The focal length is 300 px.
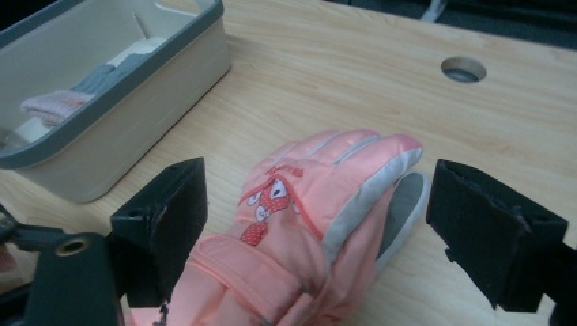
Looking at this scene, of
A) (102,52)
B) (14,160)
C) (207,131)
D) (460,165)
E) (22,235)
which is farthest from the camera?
(102,52)

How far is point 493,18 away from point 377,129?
61.57 inches

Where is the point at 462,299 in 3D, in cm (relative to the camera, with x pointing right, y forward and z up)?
(12.4, 20.9, -9.8)

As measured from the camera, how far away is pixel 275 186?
184mm

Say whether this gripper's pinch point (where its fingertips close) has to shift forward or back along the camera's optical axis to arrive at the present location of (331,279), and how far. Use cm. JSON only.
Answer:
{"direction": "forward", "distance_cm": 3.7}

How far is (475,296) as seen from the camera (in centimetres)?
20.9

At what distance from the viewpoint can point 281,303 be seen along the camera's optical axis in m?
0.128

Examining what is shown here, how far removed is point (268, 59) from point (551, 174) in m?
0.328

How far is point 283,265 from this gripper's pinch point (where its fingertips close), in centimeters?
5.2

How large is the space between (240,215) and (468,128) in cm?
24.8

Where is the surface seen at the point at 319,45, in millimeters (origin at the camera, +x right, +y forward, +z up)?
(42, 402, 160)

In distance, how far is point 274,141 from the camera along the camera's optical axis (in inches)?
12.18

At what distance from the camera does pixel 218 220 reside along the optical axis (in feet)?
0.858

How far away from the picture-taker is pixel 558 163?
0.871ft

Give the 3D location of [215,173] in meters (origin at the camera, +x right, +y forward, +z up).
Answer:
(-0.071, 0.292, -0.010)

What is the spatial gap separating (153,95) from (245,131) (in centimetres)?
9.7

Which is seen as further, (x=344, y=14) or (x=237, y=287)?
(x=344, y=14)

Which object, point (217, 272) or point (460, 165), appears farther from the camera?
point (217, 272)

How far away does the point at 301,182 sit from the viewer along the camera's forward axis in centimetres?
17.7

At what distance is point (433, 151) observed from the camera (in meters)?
0.285

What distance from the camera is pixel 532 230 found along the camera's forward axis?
60mm

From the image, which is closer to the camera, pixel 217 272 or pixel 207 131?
pixel 217 272

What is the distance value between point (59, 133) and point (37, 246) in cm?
8.3

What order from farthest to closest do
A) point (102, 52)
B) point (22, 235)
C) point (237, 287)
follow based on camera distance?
point (102, 52) → point (22, 235) → point (237, 287)

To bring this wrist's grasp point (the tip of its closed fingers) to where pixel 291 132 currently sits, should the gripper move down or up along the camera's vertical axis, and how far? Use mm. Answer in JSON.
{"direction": "up", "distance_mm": 39}

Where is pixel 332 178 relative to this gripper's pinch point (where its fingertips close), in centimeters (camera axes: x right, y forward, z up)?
(1.7, 6.2, -0.3)

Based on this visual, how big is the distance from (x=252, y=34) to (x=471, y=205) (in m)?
0.420
